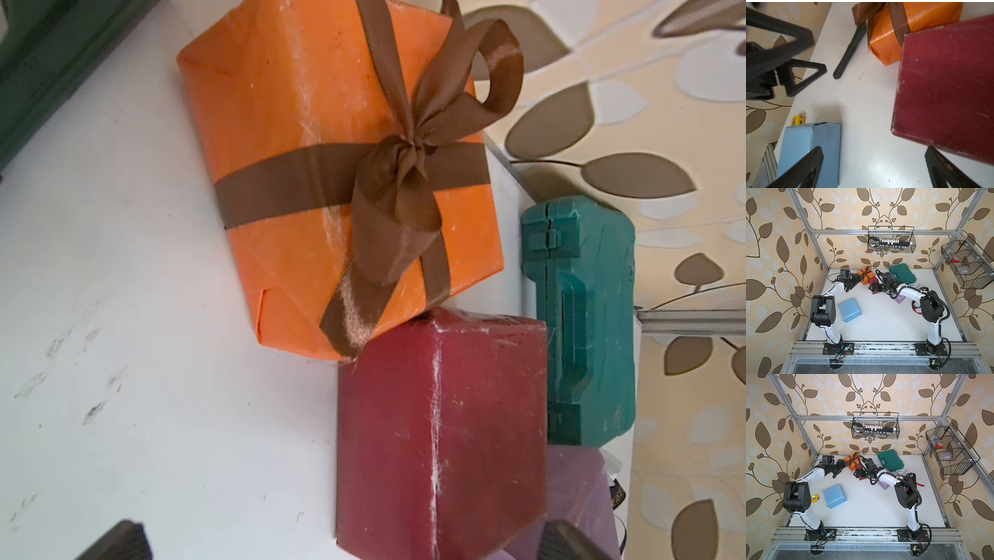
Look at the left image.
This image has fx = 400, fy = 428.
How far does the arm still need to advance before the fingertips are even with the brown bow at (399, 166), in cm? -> Around 10.6 cm
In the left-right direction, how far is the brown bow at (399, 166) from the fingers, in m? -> 0.022 m right
